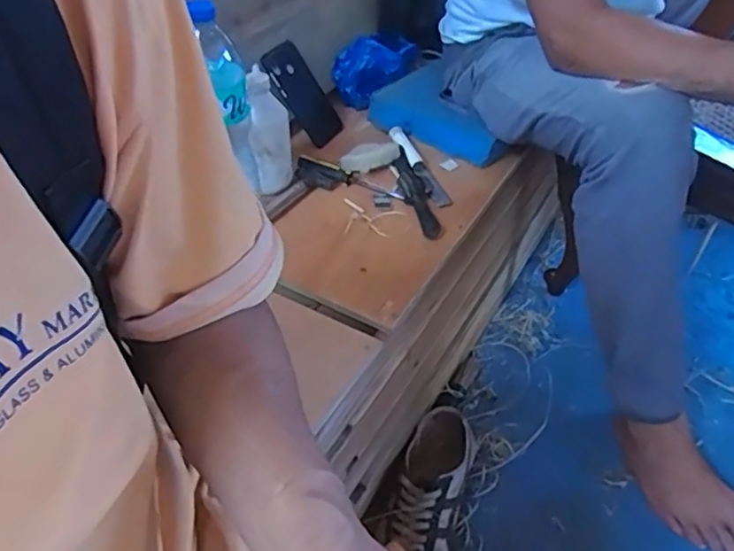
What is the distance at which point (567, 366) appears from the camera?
98.2 centimetres

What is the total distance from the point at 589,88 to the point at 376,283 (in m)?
0.32

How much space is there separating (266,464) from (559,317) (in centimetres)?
88.4

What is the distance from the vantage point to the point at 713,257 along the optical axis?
1132 millimetres

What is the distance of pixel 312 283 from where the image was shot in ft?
2.40

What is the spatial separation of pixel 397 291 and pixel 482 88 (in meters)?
0.33

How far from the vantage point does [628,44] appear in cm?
65.1

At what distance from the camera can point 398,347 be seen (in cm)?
72.3

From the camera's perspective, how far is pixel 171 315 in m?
0.34

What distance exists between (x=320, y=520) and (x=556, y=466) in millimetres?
686

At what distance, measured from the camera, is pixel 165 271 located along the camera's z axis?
0.33 meters

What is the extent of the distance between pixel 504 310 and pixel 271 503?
0.89 metres

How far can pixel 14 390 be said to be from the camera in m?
0.24

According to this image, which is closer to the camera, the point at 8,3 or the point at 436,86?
the point at 8,3

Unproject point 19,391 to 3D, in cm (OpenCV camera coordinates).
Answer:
(-13.3, 4.4, 23.8)

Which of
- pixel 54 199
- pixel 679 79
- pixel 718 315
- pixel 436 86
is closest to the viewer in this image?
pixel 54 199

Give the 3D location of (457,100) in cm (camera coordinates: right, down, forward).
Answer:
(13.4, -25.9, 92.2)

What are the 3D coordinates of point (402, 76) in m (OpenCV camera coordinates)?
(0.053, -0.299, 0.935)

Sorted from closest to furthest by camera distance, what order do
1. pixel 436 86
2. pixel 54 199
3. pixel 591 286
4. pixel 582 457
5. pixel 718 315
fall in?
pixel 54 199, pixel 591 286, pixel 582 457, pixel 436 86, pixel 718 315

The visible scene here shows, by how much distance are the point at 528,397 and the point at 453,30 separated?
557mm

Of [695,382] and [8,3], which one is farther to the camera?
[695,382]

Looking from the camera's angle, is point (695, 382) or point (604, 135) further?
point (695, 382)

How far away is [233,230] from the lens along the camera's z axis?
1.126 feet
